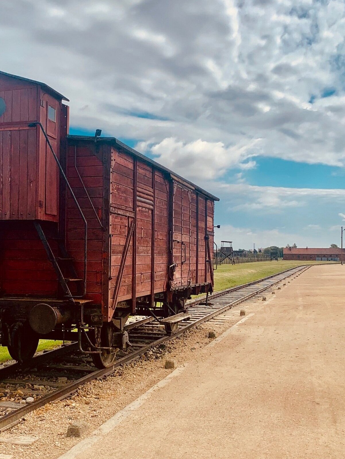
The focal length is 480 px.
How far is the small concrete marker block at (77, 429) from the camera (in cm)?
521.9
